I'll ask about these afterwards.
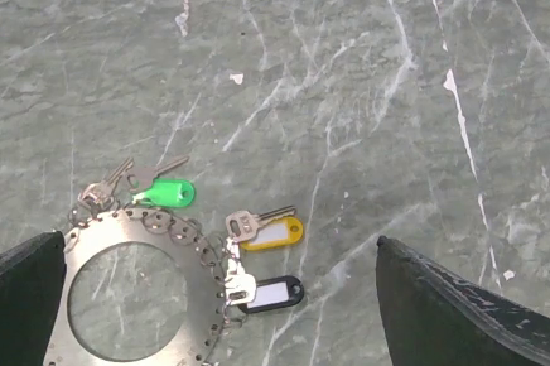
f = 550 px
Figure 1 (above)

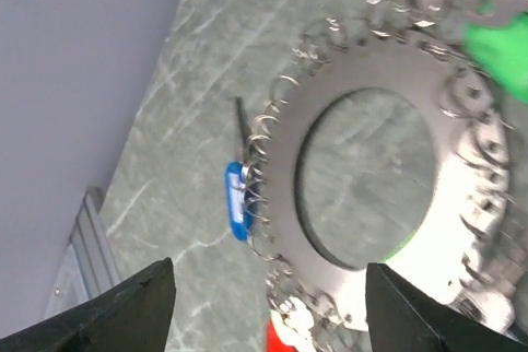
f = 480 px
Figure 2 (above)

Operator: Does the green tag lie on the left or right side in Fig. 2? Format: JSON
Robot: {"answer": "right"}
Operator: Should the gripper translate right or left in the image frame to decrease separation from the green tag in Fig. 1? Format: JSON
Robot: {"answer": "left"}
